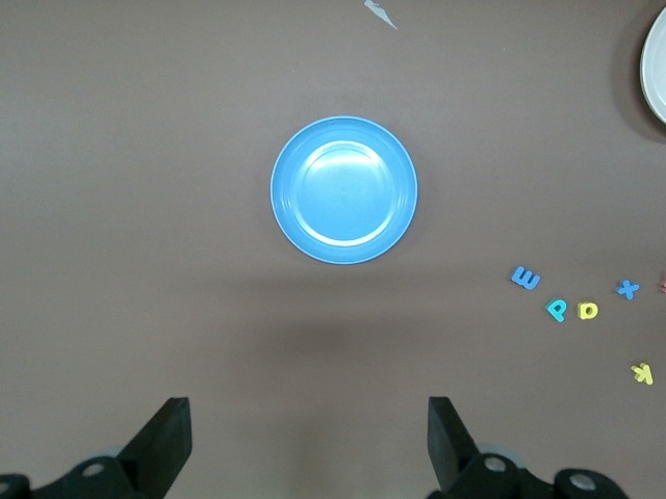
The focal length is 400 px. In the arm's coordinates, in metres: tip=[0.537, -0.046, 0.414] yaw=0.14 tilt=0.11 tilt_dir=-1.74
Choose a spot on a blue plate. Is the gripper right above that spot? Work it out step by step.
Blue plate: pixel (343, 182)
Going straight down, the gripper lands at: (338, 241)
Gap right in the picture: about 0.008 m
Gap up in the picture: about 0.081 m
Picture right, in the arm's axes = (cos(yaw), sin(yaw)) = (cos(0.14), sin(0.14)) = (0.990, 0.140)
Picture up, in the arm's axes = (-sin(yaw), cos(yaw)) = (-0.140, 0.990)
Move = gap right * picture right + gap up * picture up = 0.008 * (0.990, 0.140) + 0.081 * (-0.140, 0.990) = (-0.003, 0.081) m
New position = tip + move = (0.537, -0.046) + (-0.003, 0.081) = (0.534, 0.035) m
Distance to move = sqrt((-0.003)^2 + 0.081^2) = 0.081 m
Lined up (within 0.02 m)? 0.081 >= 0.02, so no
